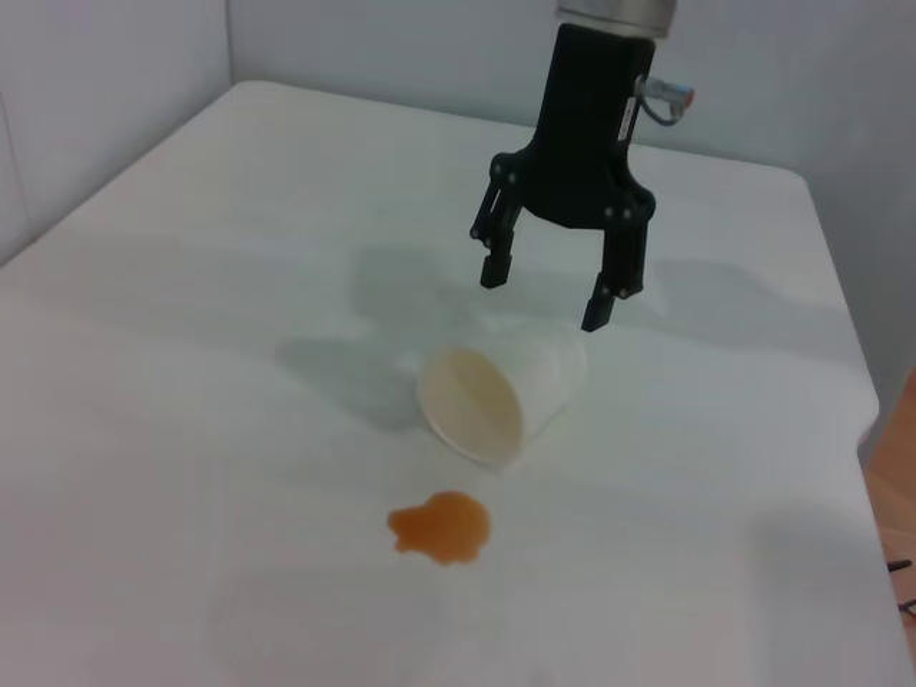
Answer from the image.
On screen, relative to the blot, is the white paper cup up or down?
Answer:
up
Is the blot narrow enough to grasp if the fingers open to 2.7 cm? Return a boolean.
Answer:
false
